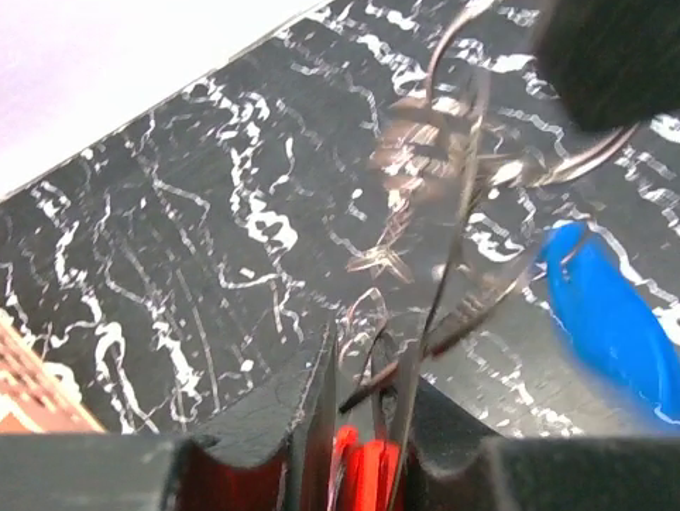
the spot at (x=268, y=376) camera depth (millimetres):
324
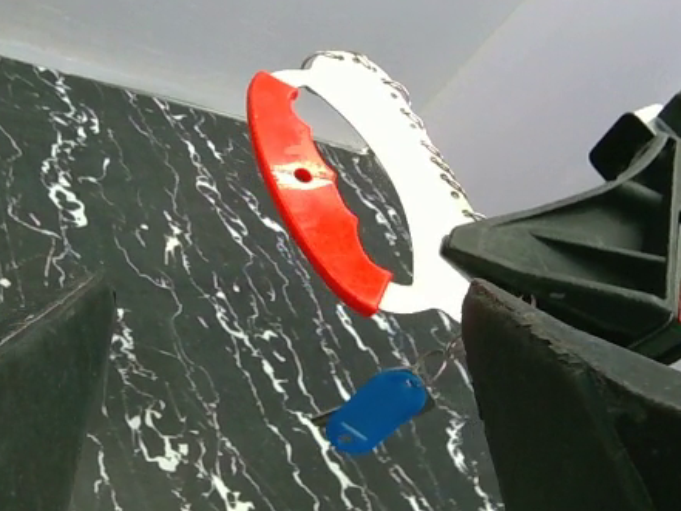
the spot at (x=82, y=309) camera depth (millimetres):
126
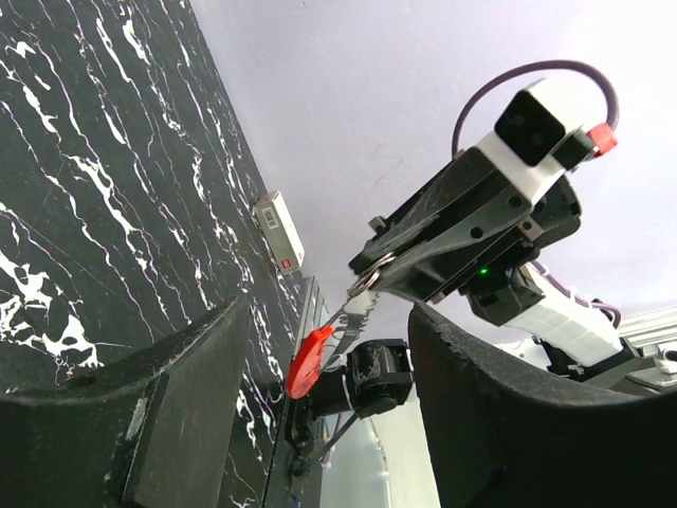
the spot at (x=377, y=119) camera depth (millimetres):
684
